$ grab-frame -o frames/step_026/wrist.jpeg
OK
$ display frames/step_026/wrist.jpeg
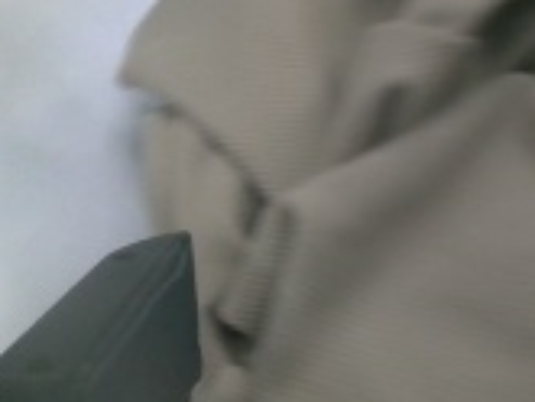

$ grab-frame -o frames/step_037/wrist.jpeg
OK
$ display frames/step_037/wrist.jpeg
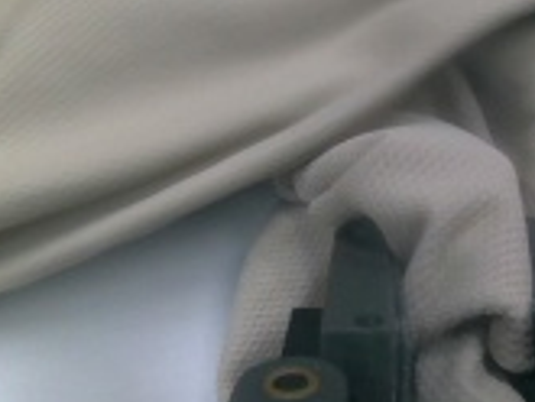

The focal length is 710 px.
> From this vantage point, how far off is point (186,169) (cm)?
approx. 10.2 cm
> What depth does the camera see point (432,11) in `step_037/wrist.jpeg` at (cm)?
approx. 11.0 cm
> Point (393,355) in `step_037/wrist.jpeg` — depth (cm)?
approx. 7.5 cm
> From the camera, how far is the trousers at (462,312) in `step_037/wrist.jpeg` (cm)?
approx. 8.3 cm
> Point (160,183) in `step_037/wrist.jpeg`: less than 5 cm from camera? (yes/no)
no
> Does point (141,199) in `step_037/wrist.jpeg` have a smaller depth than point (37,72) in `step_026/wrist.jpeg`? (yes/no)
yes
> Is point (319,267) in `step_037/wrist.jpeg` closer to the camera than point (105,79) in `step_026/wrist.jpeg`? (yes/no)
yes
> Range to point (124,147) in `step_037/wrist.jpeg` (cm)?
approx. 9.9 cm
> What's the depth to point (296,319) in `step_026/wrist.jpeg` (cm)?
approx. 8.8 cm
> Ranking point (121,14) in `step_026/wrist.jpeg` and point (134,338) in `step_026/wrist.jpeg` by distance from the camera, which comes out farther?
point (121,14) in `step_026/wrist.jpeg`
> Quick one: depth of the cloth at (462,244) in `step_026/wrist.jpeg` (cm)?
approx. 8.7 cm
